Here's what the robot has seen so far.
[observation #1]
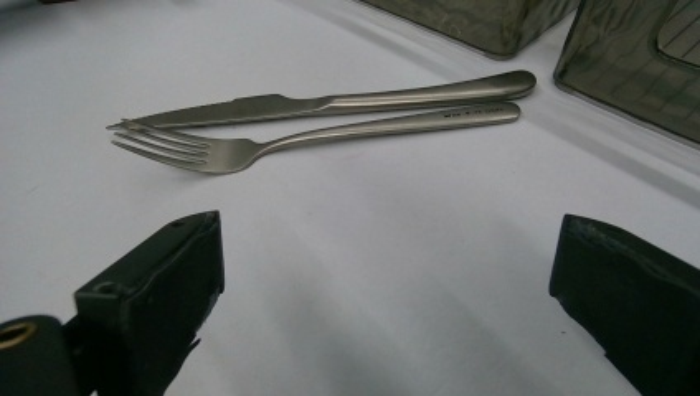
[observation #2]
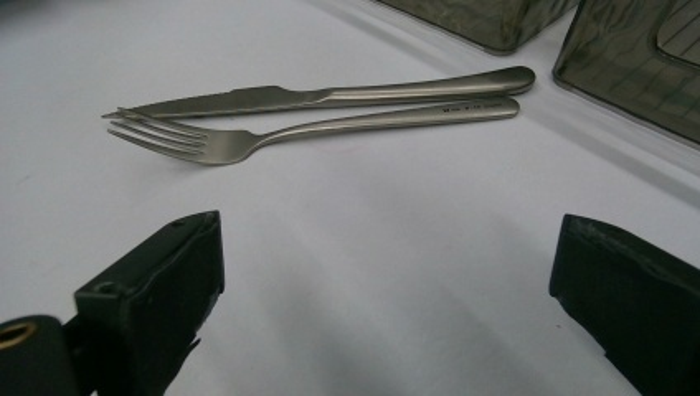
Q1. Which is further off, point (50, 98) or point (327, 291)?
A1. In terms of distance to the camera, between point (50, 98) and point (327, 291) the larger belongs to point (50, 98).

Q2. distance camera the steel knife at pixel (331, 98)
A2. Measured from the camera, the steel knife at pixel (331, 98) is 18.9 centimeters away.

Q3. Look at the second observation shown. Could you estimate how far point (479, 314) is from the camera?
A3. Along the camera's viewing axis, point (479, 314) is 12.1 centimeters out.

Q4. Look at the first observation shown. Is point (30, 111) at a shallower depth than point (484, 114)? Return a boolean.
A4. false

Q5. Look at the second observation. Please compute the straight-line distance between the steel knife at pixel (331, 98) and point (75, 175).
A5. As the crow flies, the steel knife at pixel (331, 98) to point (75, 175) is 13.7 centimeters.

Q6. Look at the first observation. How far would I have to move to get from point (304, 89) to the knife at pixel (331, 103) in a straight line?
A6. As the crow flies, point (304, 89) to the knife at pixel (331, 103) is 2.7 centimeters.

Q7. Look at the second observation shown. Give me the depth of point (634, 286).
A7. Point (634, 286) sits 6.7 centimeters from the camera.

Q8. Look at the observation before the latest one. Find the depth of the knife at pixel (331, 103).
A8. The photo places the knife at pixel (331, 103) at a depth of 19.1 centimeters.

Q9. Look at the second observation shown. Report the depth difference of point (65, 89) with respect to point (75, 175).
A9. Measured from the camera, point (65, 89) sits behind point (75, 175) by 4.7 centimeters.

